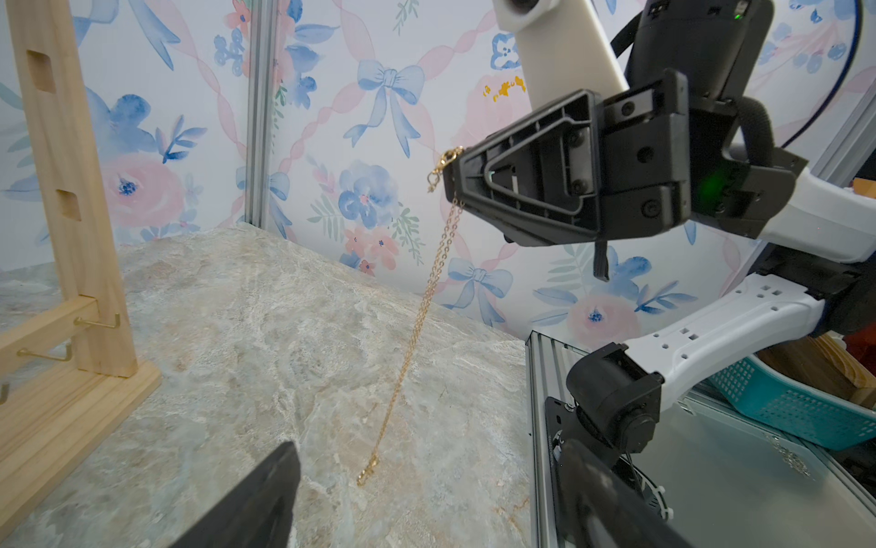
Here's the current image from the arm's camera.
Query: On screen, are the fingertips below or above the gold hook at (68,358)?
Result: Below.
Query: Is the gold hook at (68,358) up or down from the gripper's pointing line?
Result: Down.
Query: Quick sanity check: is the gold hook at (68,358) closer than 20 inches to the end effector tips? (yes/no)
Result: Yes.
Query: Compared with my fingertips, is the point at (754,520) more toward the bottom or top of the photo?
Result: Bottom.
